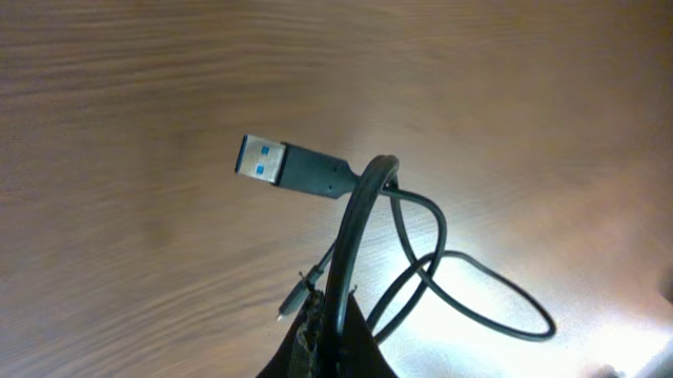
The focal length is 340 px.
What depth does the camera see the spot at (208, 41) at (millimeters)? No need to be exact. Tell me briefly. The spot at (208, 41) lies at roughly 222 millimeters from the camera.
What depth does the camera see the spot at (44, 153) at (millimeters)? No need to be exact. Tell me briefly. The spot at (44, 153) lies at roughly 190 millimeters from the camera.
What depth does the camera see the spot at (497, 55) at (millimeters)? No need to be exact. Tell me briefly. The spot at (497, 55) lies at roughly 340 millimeters from the camera.
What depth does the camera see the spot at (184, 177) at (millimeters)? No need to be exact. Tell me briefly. The spot at (184, 177) lies at roughly 224 millimeters from the camera.
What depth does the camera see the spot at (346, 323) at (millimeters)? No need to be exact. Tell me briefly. The spot at (346, 323) lies at roughly 74 millimeters from the camera.
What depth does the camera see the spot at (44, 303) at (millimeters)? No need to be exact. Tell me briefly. The spot at (44, 303) lies at roughly 197 millimeters from the camera.
